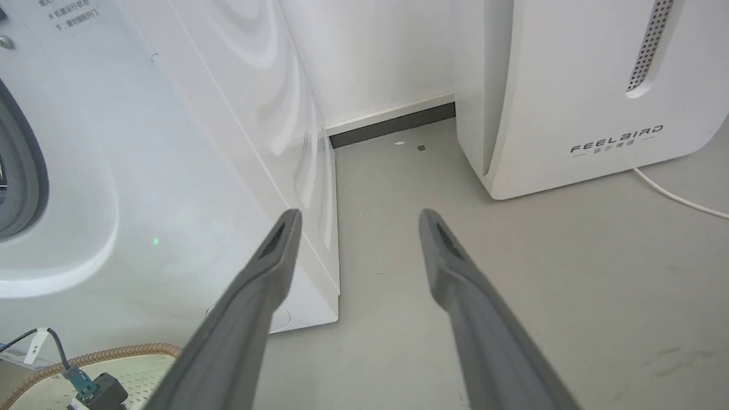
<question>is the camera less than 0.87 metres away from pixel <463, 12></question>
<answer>Yes.</answer>
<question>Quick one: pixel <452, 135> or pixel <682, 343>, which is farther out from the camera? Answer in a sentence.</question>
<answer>Pixel <452, 135> is further.</answer>
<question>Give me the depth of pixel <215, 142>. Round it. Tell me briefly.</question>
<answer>Somewhere near 0.22 metres.</answer>
